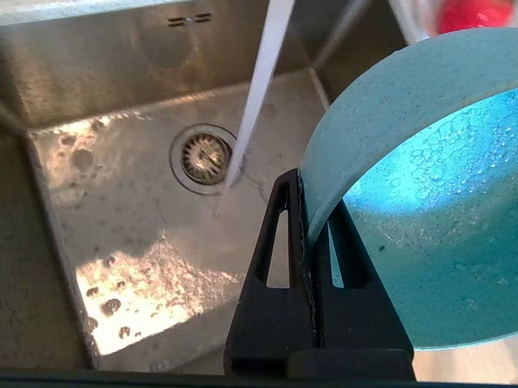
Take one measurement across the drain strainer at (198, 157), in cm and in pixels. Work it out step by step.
Actual size ≈ 11.1 cm
Endpoints: (190, 190), (208, 124)
Apparent size = √((208 − 190)² + (190 − 124)²) = 68 px
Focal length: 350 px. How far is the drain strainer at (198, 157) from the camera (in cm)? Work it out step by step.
Depth = focal length × actual size / apparent size = 350 × 11.1 / 68 = 57.1 cm
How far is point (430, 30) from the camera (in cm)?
41.6
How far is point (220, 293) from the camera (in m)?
0.51
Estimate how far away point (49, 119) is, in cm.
47.8
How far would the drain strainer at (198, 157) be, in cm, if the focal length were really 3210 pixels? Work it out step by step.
Depth = focal length × actual size / apparent size = 3210 × 11.1 / 68 = 524.0 cm
